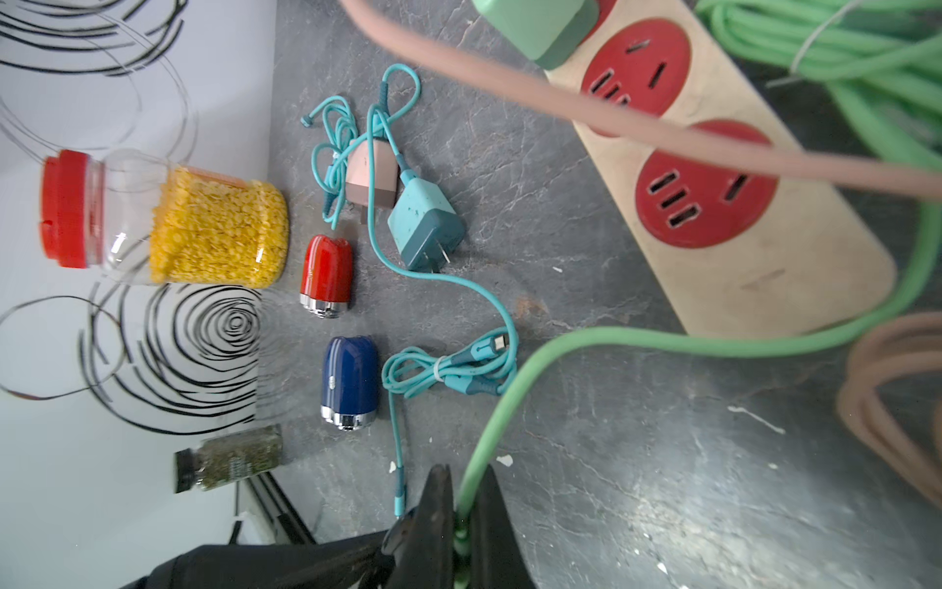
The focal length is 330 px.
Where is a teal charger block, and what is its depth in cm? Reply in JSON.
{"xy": [427, 226], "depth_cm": 20.1}
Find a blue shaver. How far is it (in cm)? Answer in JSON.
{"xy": [351, 359], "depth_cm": 26.5}
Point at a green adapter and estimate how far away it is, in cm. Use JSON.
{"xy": [544, 27], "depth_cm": 11.8}
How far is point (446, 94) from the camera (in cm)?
23.0
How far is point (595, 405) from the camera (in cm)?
15.4
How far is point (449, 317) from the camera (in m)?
0.223
